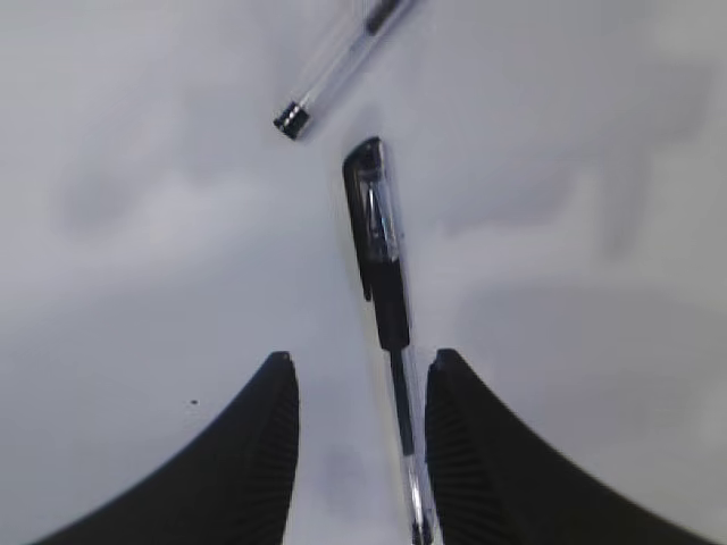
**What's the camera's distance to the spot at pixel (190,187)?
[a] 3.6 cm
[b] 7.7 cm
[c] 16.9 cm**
c

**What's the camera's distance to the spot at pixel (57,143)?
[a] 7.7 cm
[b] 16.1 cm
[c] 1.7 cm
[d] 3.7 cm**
b

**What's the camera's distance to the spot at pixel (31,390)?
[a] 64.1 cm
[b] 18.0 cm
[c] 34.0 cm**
b

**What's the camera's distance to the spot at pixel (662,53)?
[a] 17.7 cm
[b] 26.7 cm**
a

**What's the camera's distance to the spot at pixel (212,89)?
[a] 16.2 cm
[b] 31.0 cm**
a

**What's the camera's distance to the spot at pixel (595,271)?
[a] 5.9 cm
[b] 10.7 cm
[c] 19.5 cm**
c

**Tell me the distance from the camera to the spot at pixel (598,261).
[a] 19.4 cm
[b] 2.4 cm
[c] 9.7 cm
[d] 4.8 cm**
a

